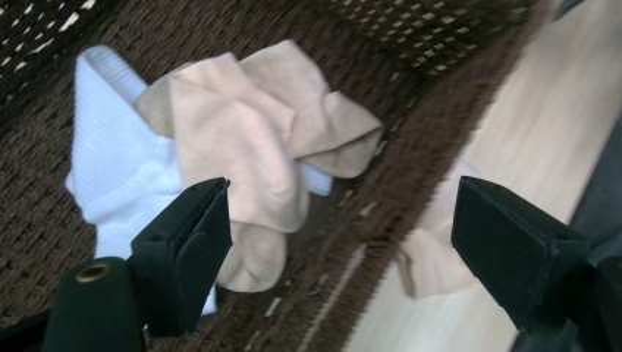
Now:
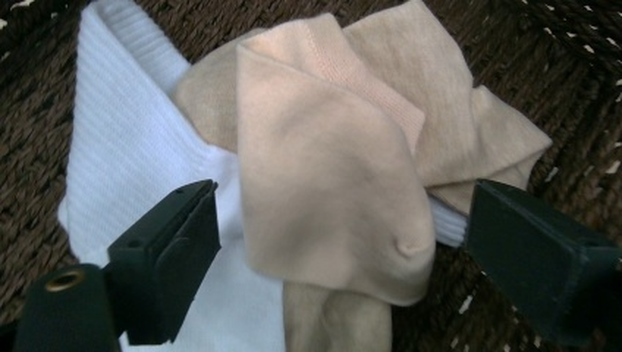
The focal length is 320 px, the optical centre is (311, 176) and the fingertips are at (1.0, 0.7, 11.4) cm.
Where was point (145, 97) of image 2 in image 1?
[118, 108]
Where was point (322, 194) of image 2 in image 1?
[228, 161]
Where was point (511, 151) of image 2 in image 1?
[351, 132]
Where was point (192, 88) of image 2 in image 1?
[148, 101]
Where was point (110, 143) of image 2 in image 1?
[98, 136]
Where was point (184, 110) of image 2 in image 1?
[142, 115]
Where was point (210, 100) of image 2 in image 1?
[159, 108]
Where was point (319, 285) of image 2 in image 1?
[234, 220]
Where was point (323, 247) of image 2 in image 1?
[234, 195]
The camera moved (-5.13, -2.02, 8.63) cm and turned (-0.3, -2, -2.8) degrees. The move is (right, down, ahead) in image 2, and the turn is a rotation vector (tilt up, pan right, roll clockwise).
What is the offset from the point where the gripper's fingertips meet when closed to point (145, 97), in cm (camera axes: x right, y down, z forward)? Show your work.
Same point in image 1: (118, 108)
Lens distortion: small
With the camera's turn undone = (118, 108) rotated by (0.3, 2, 2.8) degrees = (136, 99)
Shift in x = 136 - 145 = -9 px, too small to triangulate
Estimated depth ≈ 12.4 cm
Right of the camera = (x - centre x) · depth / focal length = (145 - 311) · 12.4 / 320 = -6.4 cm
Down from the camera = (y - centre y) · depth / focal length = (97 - 176) · 12.4 / 320 = -3.1 cm
Offset = (right, down, depth) - fingertips = (-6.4, -3.1, 12.4) - (1.0, 0.7, 11.4) = (-7.4, -3.8, 1.0) cm
If I closed now, would that point be between the fingertips? no
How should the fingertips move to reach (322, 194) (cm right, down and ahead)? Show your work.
Same point in image 1: (228, 161)
Lens distortion: small
With the camera's turn undone = (228, 161) rotated by (0.3, 2, 2.8) degrees = (241, 156)
Shift in x = 241 - 322 = -81 px
Pixels from centre = 241 - 311 = -70 px
Depth = (focal length · move right - pixels from centre · move ahead) / shift = (320 · (-5.13) - (-70) · 8.63) / (-81) = (-1641.6 - (-604.1)) / (-81) = -1037.5 / (-81) = 12.8 cm
Right of the camera = (x - centre x) · depth / focal length = (322 - 311) · 12.8 / 320 = 0.4 cm
Down from the camera = (y - centre y) · depth / focal length = (194 - 176) · 12.8 / 320 = 0.7 cm
Offset = (right, down, depth) - fingertips = (0.4, 0.7, 12.8) - (1.0, 0.7, 11.4) = (-0.6, 0.0, 1.4) cm
If I closed now, would that point be between the fingertips? maybe
